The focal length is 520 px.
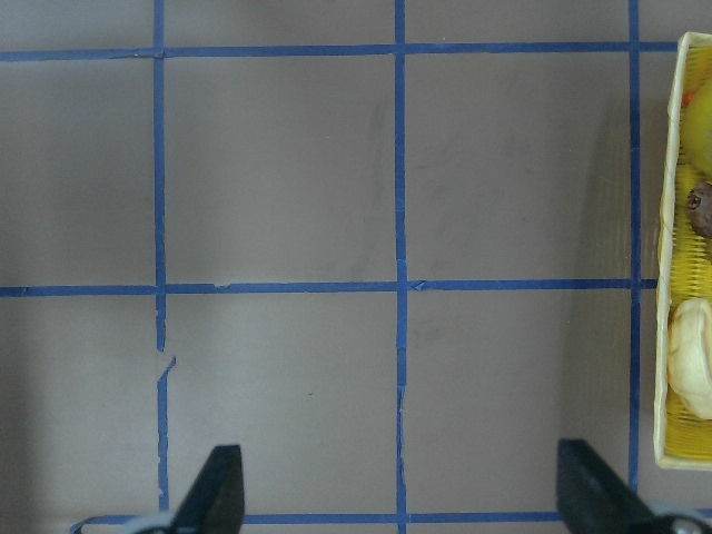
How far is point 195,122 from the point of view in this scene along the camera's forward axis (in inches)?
20.17

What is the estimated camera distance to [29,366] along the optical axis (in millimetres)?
518

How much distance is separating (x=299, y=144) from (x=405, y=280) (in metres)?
0.172

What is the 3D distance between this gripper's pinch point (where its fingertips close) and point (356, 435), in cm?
37.7

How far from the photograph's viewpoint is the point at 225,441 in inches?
20.51

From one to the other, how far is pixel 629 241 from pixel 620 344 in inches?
4.06

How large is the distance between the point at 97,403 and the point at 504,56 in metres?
0.535

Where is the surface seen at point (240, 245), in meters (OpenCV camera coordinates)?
(-0.116, -0.024, 0.516)

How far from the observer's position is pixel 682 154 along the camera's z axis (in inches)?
19.81

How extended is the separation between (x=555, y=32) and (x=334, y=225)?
0.954 feet

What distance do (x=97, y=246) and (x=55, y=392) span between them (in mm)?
154

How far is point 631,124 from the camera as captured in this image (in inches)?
20.19

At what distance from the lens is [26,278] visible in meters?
0.516

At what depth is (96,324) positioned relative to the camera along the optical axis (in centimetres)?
51.7

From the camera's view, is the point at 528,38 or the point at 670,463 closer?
the point at 670,463

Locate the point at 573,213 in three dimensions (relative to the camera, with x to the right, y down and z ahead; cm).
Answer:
(21.6, -5.6, 51.5)

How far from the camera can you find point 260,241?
51.6 cm

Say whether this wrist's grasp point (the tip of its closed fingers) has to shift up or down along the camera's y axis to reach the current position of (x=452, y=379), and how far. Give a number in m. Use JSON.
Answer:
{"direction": "down", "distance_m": 0.054}

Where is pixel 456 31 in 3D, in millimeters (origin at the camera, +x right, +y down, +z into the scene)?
(98, -235, 510)

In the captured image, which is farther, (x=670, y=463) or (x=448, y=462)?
(x=448, y=462)

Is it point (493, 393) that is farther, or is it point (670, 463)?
point (493, 393)

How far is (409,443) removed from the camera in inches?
20.53

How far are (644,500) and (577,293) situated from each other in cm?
22.2

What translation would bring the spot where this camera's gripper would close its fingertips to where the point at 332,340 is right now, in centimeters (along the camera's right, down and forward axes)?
(-3.8, 1.5, 35.8)

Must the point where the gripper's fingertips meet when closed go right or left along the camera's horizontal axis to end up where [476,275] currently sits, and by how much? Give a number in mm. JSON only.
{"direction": "right", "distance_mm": 107}
